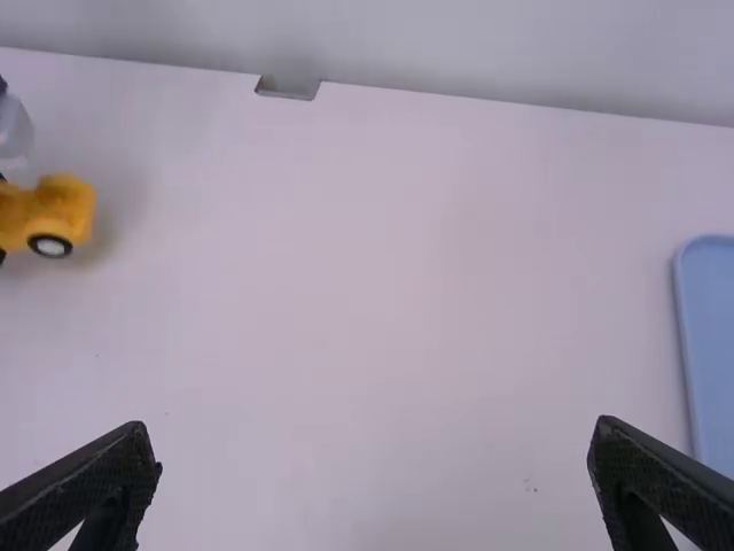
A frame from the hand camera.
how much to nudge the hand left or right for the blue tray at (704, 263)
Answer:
right 10.1 in
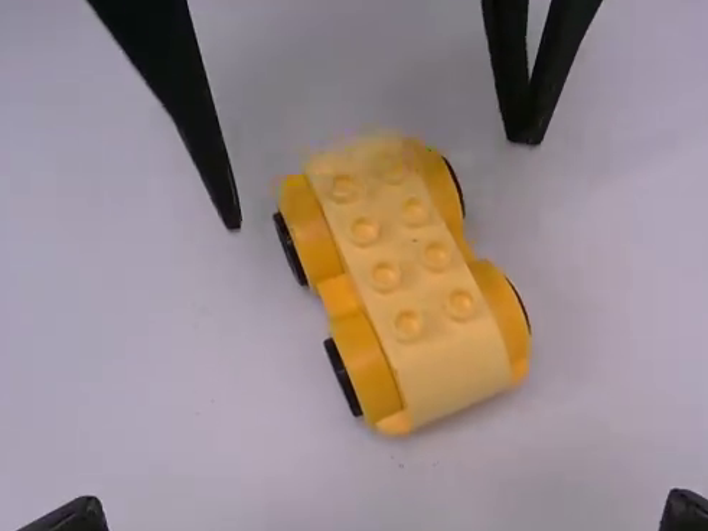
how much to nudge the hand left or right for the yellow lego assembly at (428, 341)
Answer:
right 0.5 in
